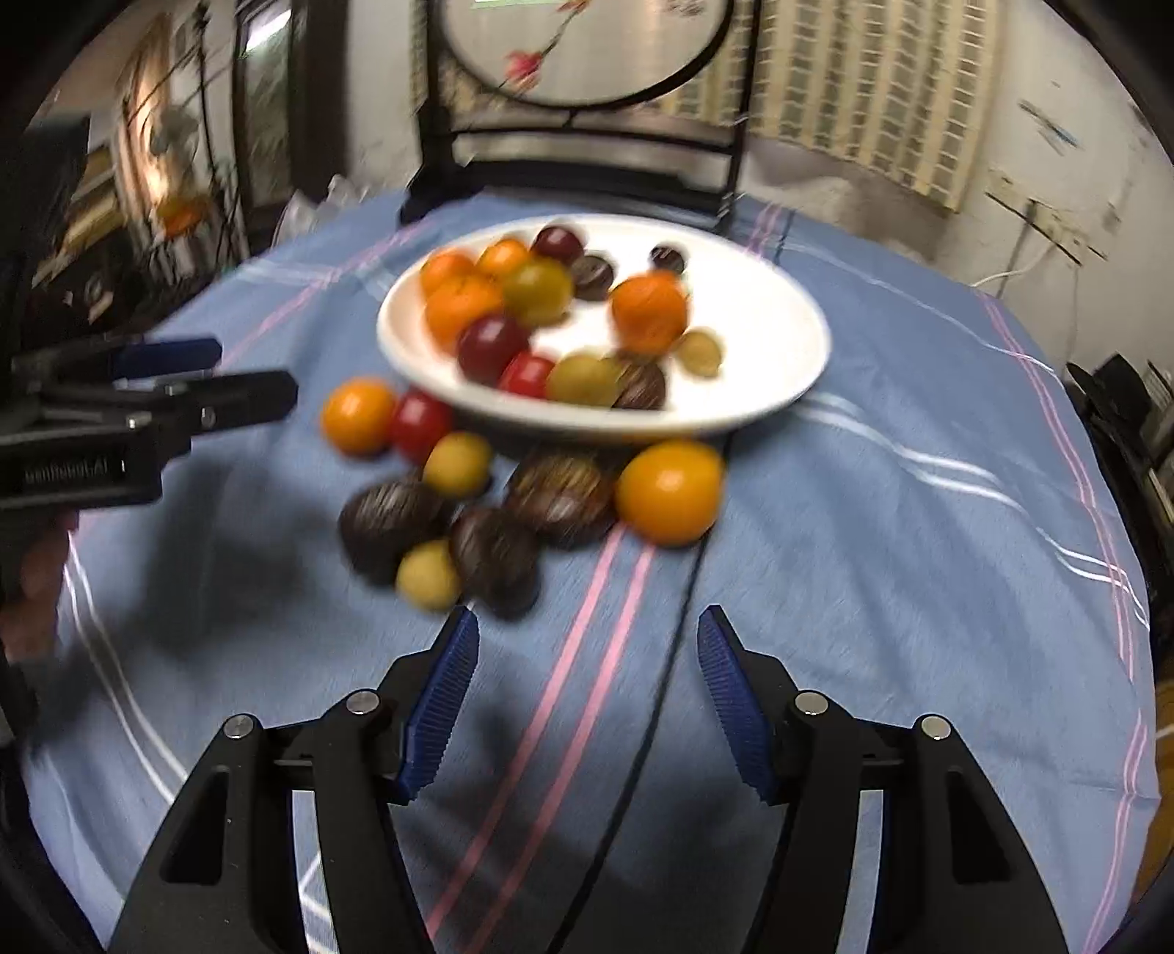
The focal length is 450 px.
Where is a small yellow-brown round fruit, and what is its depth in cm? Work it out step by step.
Pixel: (458, 461)
Opposite edges: (432, 451), (488, 479)
Span in the image = sqrt((488 - 432)^2 + (479 - 451)^2) = 63 px
Real span: about 2.5 cm
Distance from the camera = focal length * real span / span in the image = 450 * 2.5 / 63 = 17.9 cm
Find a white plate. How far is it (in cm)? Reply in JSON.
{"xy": [776, 336], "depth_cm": 24.1}
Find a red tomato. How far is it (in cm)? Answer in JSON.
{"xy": [422, 419], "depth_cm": 17.6}
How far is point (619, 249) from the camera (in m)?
0.31
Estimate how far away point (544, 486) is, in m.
0.16
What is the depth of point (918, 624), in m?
0.14
